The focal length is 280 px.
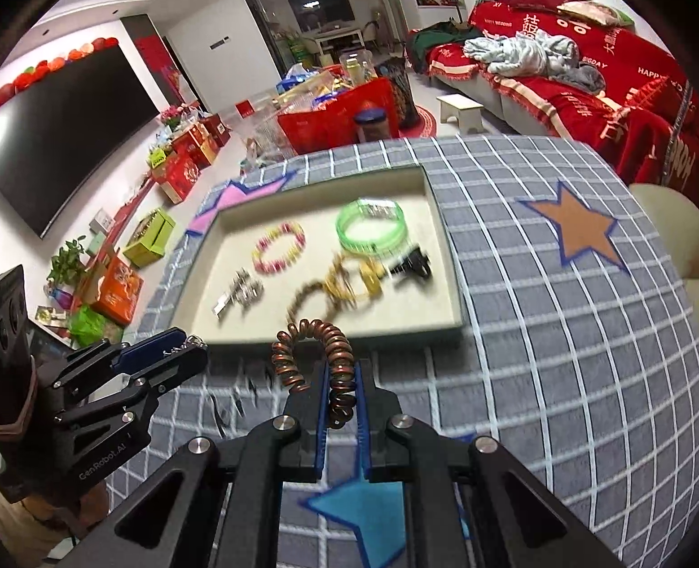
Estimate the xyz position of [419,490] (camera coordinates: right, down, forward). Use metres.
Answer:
(0.016, 0.045, 0.047)

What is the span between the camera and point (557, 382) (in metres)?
0.16

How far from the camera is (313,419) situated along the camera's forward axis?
7.7 centimetres

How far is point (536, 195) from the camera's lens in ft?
0.91

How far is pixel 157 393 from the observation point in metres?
0.12

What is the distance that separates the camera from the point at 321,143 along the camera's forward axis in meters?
0.70

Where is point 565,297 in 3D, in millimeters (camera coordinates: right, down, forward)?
(201, 9, 198)

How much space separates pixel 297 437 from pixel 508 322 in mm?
201

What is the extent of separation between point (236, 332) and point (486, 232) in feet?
0.92

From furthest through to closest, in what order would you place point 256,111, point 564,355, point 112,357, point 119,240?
point 119,240
point 256,111
point 564,355
point 112,357

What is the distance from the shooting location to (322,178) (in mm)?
404

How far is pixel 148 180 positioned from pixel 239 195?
203.2 centimetres

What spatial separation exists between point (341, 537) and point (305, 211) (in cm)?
35.2

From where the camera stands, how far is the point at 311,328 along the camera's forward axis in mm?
133

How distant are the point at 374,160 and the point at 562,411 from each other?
0.40 metres

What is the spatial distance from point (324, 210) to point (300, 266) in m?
0.09

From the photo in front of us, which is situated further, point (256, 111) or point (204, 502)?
point (256, 111)

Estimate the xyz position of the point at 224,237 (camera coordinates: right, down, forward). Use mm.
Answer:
(-182, -69, 370)

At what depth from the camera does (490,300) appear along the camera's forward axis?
220mm

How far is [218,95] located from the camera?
135.33 inches

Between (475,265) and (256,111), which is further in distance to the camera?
(256,111)

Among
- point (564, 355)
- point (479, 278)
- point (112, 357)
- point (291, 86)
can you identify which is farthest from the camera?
point (291, 86)
